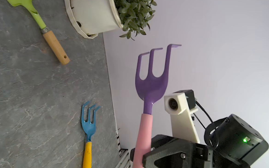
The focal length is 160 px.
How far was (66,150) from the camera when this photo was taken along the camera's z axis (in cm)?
37.3

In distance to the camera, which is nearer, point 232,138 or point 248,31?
point 232,138

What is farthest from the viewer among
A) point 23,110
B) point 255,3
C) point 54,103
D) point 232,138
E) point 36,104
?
point 255,3

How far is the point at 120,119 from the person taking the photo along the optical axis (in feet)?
2.307

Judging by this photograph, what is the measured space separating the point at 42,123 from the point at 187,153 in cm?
28.9

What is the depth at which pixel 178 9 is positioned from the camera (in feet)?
2.070

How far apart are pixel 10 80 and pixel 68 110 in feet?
0.522

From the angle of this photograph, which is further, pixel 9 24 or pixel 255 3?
pixel 255 3

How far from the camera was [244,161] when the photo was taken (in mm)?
261

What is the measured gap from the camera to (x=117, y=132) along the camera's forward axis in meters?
0.694

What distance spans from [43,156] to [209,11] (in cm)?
67.5

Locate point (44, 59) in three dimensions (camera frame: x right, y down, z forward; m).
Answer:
(-0.209, -0.052, 0.348)

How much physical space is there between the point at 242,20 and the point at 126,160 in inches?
27.37

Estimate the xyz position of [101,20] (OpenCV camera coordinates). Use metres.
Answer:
(-0.095, -0.170, 0.454)

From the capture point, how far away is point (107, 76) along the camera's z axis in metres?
0.639

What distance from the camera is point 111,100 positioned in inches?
25.42

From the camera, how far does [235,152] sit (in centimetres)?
25.2
